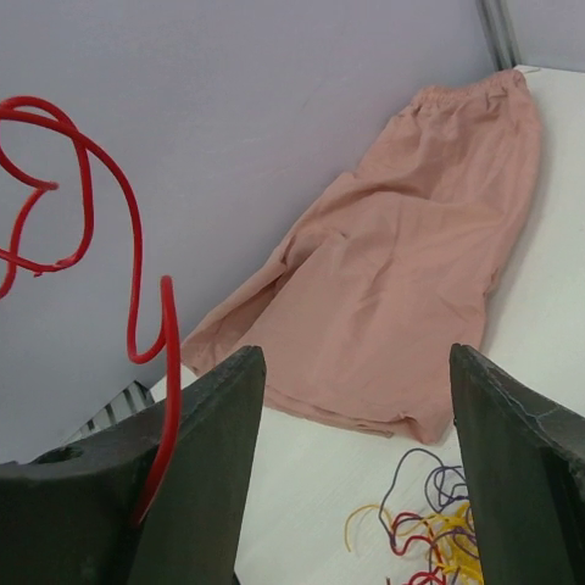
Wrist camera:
Please find the distance between the pink cloth near (363, 297) and the gripper's fingertips. (in mm)
436 mm
